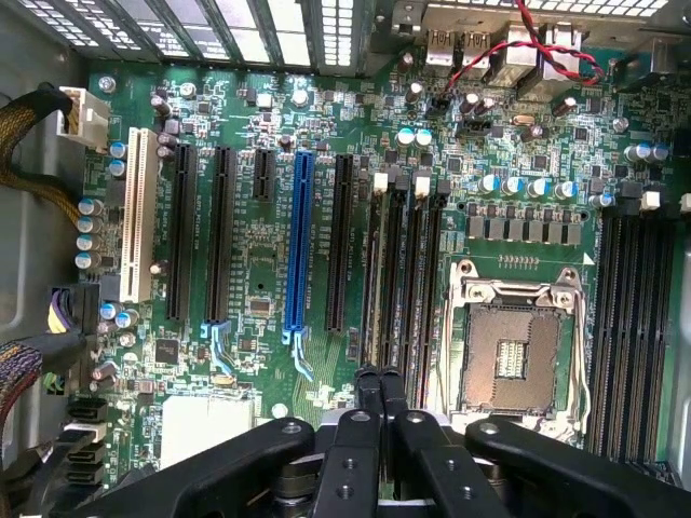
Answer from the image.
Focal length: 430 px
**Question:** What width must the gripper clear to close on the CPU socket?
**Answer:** 4.8 cm

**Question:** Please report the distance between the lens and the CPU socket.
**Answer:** 22.4 cm

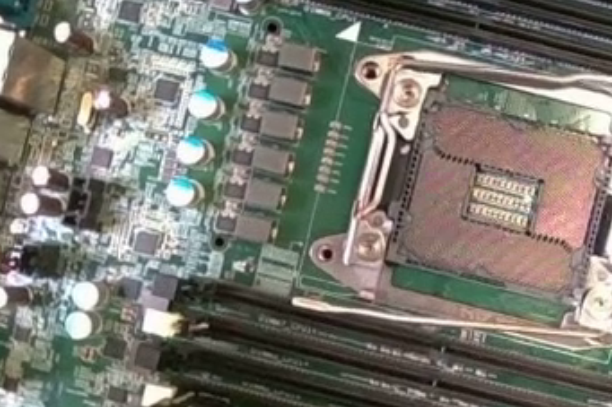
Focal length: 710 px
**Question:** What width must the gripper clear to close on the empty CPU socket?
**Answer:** 5.8 cm

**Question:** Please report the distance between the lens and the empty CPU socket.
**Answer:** 21.1 cm

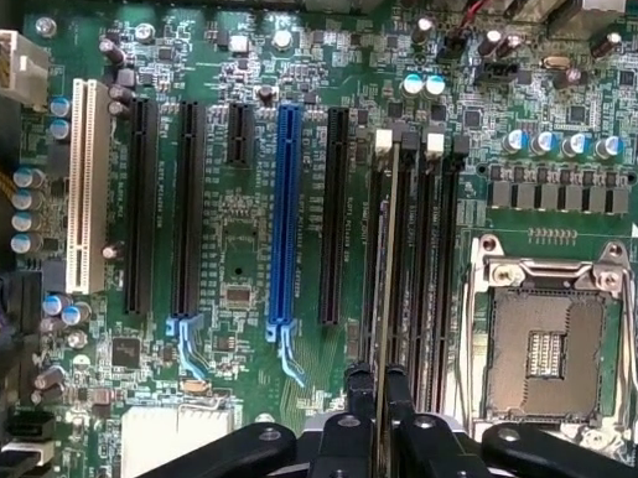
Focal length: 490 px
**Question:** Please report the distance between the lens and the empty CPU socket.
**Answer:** 21.1 cm

